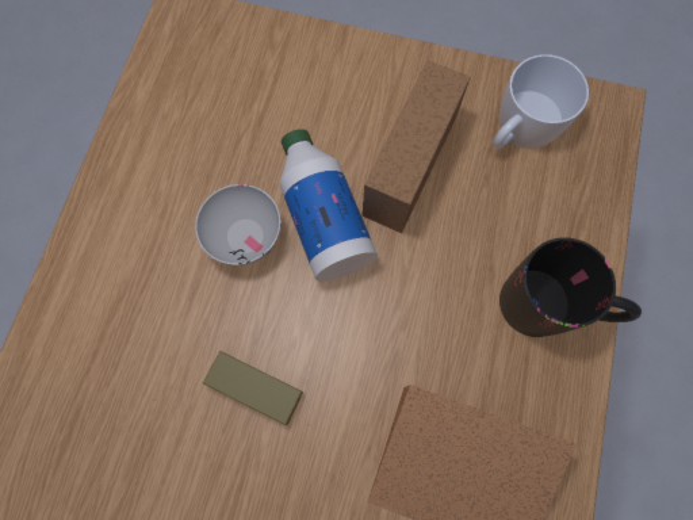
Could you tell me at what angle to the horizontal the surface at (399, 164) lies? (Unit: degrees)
0°.
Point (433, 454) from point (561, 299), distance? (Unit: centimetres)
19.8 cm.
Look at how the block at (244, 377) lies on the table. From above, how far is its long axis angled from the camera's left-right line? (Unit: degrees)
25°.
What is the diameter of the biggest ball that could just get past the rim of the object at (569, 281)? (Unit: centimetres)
7.2 cm.
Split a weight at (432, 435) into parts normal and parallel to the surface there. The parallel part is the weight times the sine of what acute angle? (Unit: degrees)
27°.
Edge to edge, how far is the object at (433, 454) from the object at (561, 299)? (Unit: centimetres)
8.3 cm.
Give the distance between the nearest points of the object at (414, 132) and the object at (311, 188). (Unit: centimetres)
0.6 cm.
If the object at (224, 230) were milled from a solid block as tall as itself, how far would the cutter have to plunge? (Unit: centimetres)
3.8 cm.
